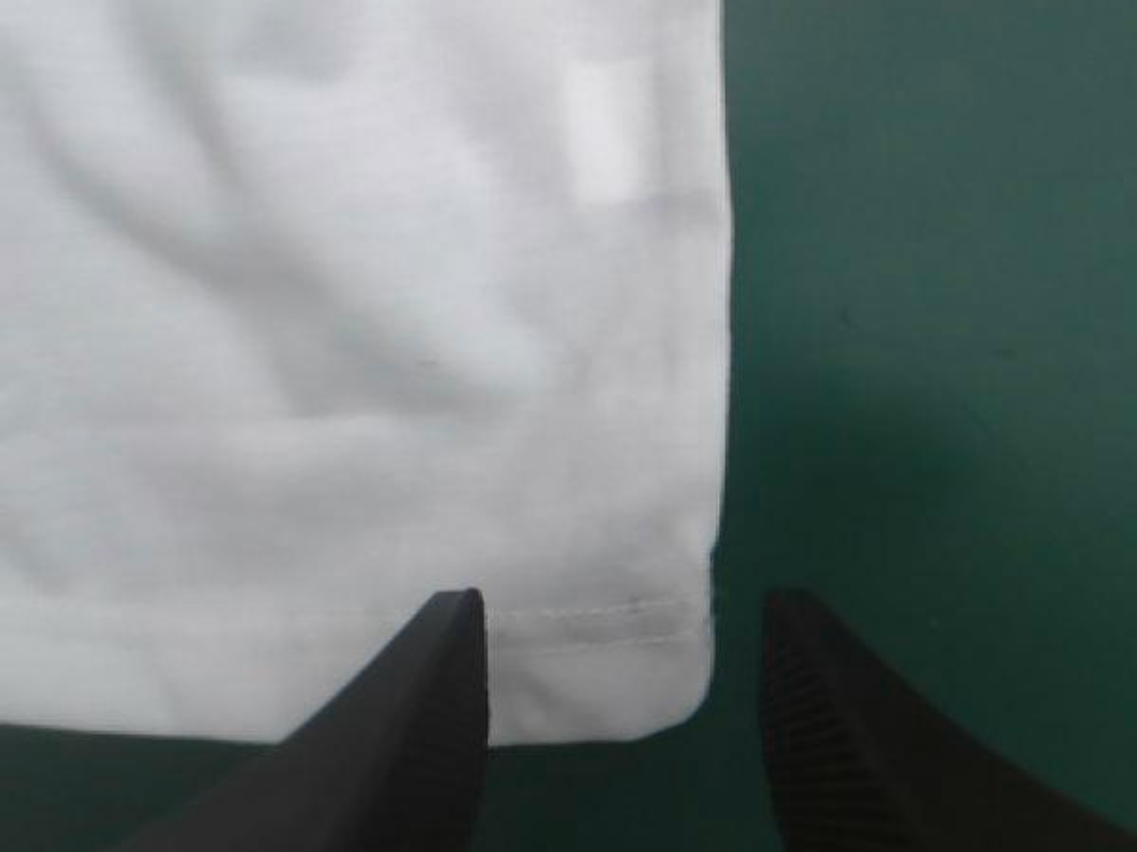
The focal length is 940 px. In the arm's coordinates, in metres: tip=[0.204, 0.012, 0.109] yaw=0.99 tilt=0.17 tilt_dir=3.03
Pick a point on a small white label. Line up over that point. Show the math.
Small white label: at (608, 133)
Where the gripper would land: (627, 569)
Error right in the picture ~ -0.005 m
Error up in the picture ~ 0.068 m
Picture right, in the arm's axes = (cos(yaw), sin(yaw)) = (cos(0.99), sin(0.99)) = (0.549, 0.836)
Picture up, in the arm's axes = (-sin(yaw), cos(yaw)) = (-0.836, 0.549)
Move = error right * picture right + error up * picture up = -0.005 * (0.549, 0.836) + 0.068 * (-0.836, 0.549) = (-0.060, 0.033) m
Goal = tip + move = (0.204, 0.012) + (-0.060, 0.033) = (0.144, 0.045) m
Distance to move = sqrt((-0.060)**2 + 0.033**2) = 0.068 m
Lined up already (within 0.02 m)? 0.068 >= 0.02, so no
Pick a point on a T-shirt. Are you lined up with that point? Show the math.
T-shirt: at (382, 342)
Where the gripper would land: (627, 569)
Error right in the picture ~ -0.039 m
Error up in the picture ~ 0.037 m
Picture right, in the arm's axes = (cos(yaw), sin(yaw)) = (cos(0.99), sin(0.99)) = (0.549, 0.836)
Picture up, in the arm's axes = (-sin(yaw), cos(yaw)) = (-0.836, 0.549)
Move = error right * picture right + error up * picture up = -0.039 * (0.549, 0.836) + 0.037 * (-0.836, 0.549) = (-0.052, -0.012) m
Goal = tip + move = (0.204, 0.012) + (-0.052, -0.012) = (0.152, 0.000) m
Distance to move = sqrt((-0.052)**2 + (-0.012)**2) = 0.053 m
Lined up (within 0.02 m)? 0.053 >= 0.02, so no
